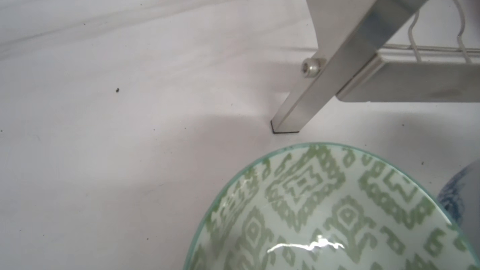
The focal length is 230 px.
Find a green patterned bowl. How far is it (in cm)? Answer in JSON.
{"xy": [321, 216], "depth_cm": 12.7}
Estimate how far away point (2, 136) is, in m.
0.137
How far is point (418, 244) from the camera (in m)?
0.102
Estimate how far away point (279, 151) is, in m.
0.097
